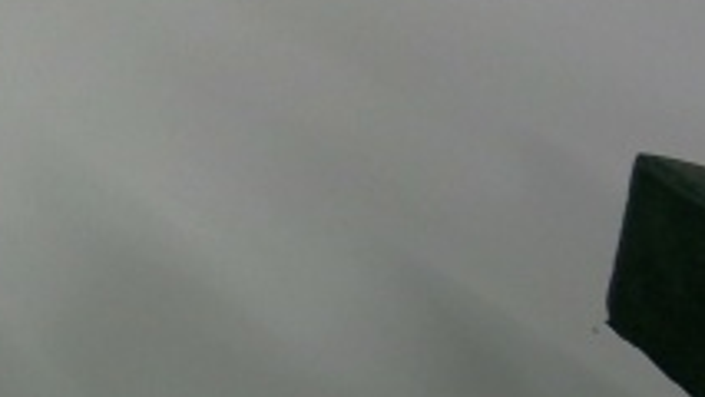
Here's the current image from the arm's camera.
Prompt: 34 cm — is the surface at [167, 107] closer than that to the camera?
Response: yes

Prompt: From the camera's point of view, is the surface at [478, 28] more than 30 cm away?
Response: no

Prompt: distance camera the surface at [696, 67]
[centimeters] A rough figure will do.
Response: Looks like 17 cm.

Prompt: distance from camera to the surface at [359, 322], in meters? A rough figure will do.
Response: I'd estimate 0.13 m.

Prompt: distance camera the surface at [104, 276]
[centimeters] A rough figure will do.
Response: Maybe 12 cm.

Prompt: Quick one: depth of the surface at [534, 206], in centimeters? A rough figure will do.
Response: Looks like 15 cm.

